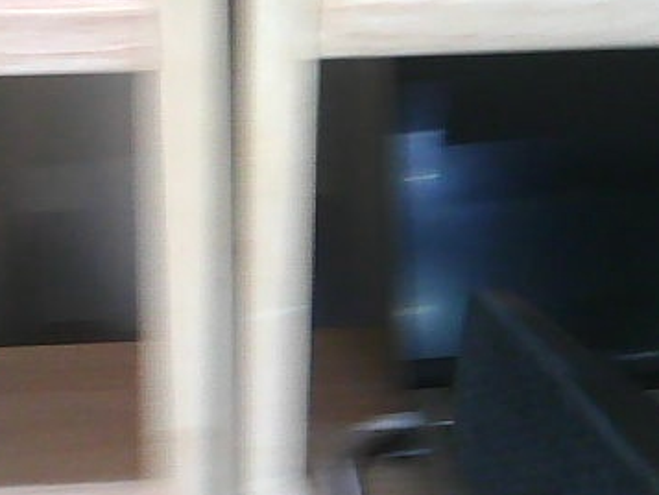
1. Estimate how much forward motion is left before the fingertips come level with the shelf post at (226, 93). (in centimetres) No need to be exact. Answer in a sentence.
Along the tool axis, the shelf post at (226, 93) sits beyond the tool tip by 15 centimetres.
